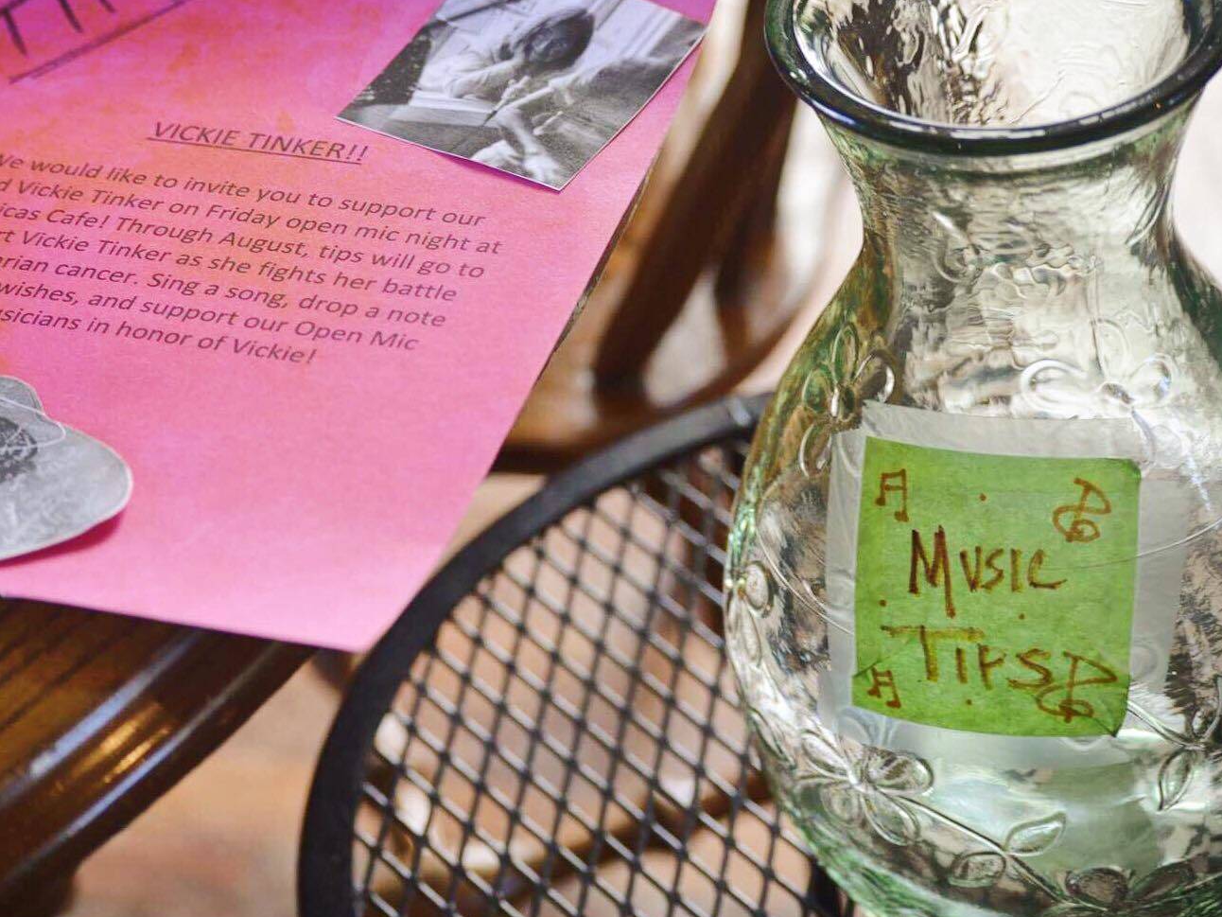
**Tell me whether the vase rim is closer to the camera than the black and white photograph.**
yes

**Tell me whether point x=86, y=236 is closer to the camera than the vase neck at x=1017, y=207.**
no

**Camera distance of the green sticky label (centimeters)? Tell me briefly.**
That's 61.6 centimeters.

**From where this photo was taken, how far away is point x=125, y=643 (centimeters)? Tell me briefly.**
Around 60.6 centimeters.

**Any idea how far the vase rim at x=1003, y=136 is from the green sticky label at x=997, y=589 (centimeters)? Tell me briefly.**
That's roughly 13.1 centimeters.

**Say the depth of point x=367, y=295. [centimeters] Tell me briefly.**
Roughly 66.2 centimeters from the viewpoint.

